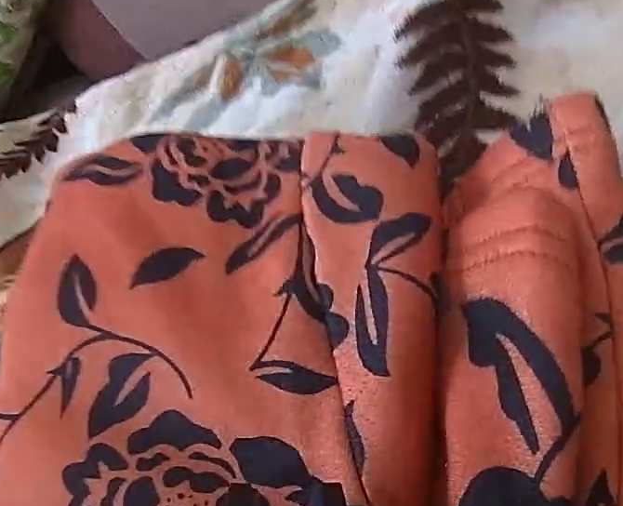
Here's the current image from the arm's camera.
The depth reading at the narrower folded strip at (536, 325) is 11.2 centimeters.
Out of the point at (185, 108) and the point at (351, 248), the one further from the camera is the point at (185, 108).
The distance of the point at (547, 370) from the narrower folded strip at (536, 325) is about 1.0 centimeters.
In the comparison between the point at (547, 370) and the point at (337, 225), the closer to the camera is the point at (547, 370).
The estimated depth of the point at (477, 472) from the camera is 10.6 centimeters.
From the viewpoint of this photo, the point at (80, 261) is 18.5 centimeters away.
